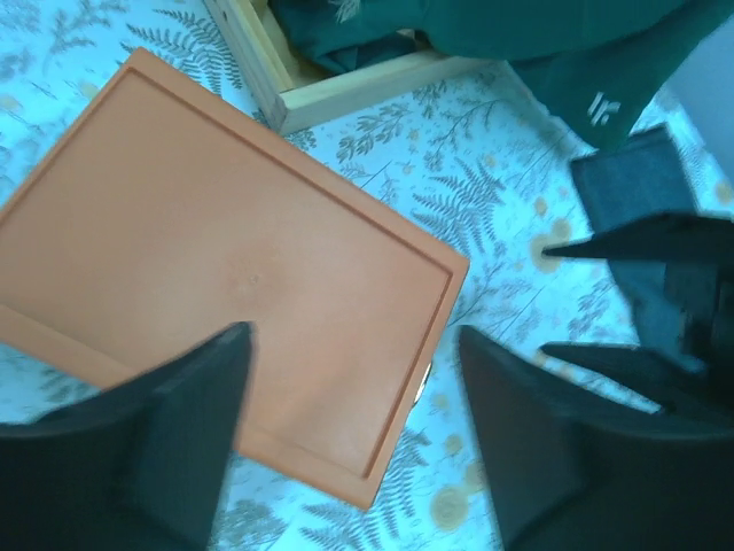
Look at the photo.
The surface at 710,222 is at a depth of 0.23m.
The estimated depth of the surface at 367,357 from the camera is 0.26m.
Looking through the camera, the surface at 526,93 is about 0.54m away.
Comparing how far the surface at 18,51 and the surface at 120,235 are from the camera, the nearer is the surface at 120,235.
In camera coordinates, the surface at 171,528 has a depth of 0.10m.
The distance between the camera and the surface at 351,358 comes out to 0.25m.
